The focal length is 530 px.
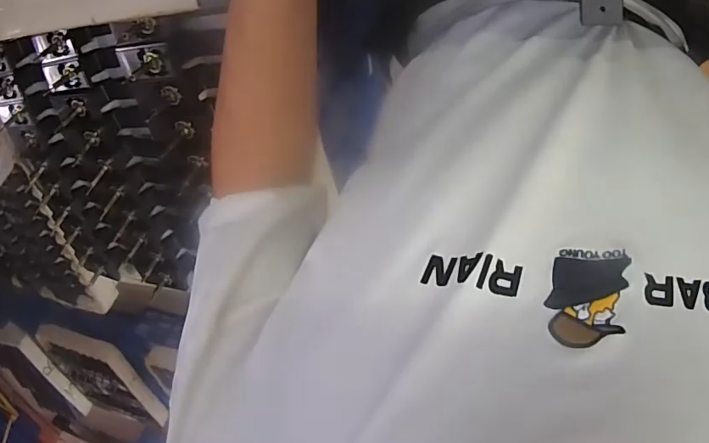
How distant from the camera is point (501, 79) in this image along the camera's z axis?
35.4cm

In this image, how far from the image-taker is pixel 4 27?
1.584 feet

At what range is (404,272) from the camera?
269 mm

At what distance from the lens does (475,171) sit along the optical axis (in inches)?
11.62

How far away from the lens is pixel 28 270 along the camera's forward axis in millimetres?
1407

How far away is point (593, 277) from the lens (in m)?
0.235

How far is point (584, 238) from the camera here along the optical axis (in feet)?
0.829

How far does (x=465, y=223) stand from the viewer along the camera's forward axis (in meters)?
0.276

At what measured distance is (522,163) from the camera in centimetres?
29.1
